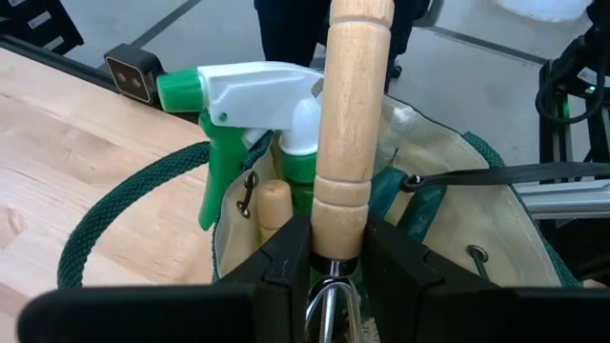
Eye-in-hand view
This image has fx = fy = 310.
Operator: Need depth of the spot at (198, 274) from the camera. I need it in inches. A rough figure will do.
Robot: 10 inches.
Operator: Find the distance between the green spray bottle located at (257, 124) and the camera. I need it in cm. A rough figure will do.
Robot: 13 centimeters.
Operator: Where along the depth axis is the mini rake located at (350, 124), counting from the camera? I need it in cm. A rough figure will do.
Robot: 9 centimeters.
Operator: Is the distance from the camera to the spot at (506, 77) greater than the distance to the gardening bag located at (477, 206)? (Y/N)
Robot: Y.
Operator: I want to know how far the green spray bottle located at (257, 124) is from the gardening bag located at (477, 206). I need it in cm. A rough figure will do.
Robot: 11 centimeters.
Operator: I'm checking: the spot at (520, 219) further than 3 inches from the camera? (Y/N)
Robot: Y.
